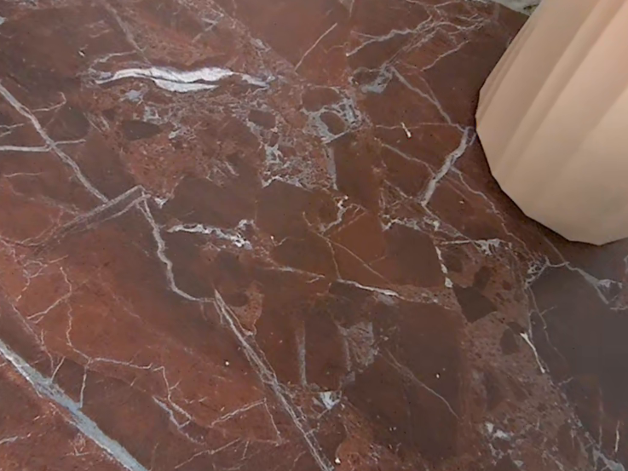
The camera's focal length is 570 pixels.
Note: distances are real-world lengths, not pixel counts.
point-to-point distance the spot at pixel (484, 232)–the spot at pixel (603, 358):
111 millimetres
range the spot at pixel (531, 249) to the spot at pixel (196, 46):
281 millimetres
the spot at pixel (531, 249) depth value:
461 millimetres
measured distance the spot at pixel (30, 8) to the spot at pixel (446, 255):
336 millimetres
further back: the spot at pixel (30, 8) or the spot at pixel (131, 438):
the spot at pixel (30, 8)
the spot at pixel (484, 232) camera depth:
450 millimetres
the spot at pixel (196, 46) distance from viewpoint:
410 millimetres
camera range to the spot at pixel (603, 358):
451 millimetres
